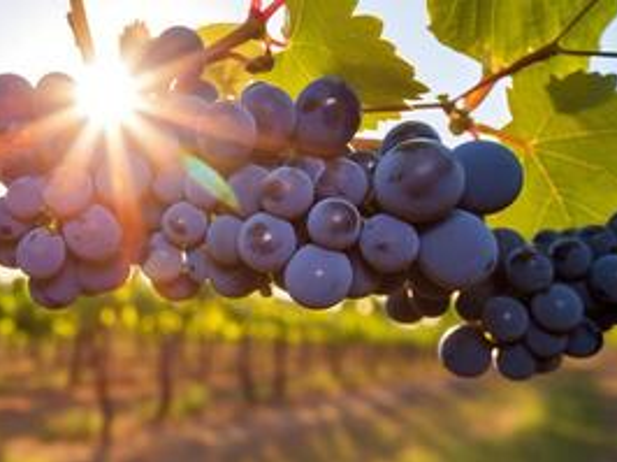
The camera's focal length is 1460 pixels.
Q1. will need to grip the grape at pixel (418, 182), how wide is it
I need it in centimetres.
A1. 2

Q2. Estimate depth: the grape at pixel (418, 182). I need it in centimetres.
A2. 32

